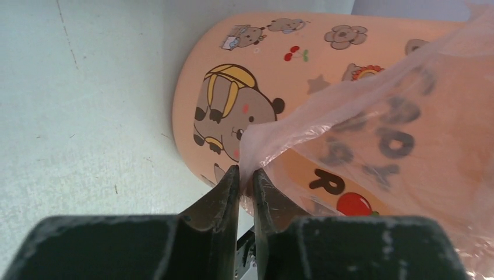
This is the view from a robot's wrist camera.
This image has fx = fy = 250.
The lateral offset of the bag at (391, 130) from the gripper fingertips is 3 inches right.
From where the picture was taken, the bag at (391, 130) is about 5 inches away.
